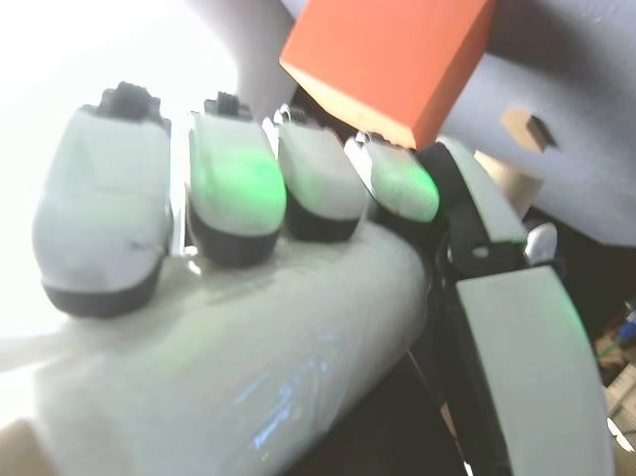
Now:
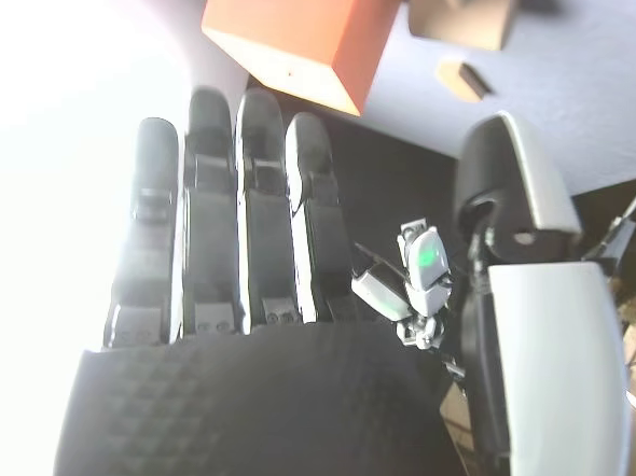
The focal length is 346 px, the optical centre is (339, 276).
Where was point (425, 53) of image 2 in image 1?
[495, 97]
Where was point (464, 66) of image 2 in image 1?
[533, 118]
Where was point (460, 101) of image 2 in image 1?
[518, 143]
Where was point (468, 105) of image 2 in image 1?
[525, 148]
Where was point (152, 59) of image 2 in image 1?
[208, 51]
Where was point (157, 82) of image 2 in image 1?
[210, 74]
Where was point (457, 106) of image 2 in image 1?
[513, 146]
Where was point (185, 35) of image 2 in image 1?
[246, 29]
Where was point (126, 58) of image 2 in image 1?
[182, 48]
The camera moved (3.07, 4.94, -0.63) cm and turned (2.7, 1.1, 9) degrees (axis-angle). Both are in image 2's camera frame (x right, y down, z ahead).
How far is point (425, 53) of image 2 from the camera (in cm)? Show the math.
Match in image 1: (495, 97)
Lens distortion: too large to triangulate
Depth by eye ≈ 35.1 cm
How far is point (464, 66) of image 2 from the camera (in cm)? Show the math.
Match in image 1: (533, 118)
Lens distortion: too large to triangulate
Depth by eye ≈ 34.6 cm
